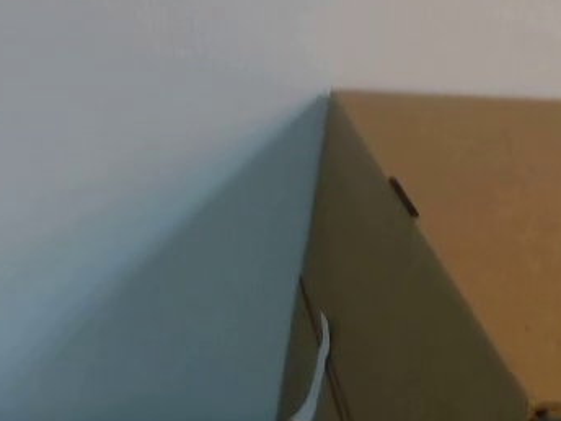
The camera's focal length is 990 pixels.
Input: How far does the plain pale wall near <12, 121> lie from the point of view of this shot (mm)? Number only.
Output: 637
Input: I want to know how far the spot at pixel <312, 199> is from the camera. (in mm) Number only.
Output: 686
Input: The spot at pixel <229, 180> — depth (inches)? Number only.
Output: 26.5
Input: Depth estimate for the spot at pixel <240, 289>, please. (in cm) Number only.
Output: 71.5
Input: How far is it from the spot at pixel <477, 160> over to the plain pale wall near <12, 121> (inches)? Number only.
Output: 11.5
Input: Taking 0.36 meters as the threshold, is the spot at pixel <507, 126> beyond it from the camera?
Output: yes
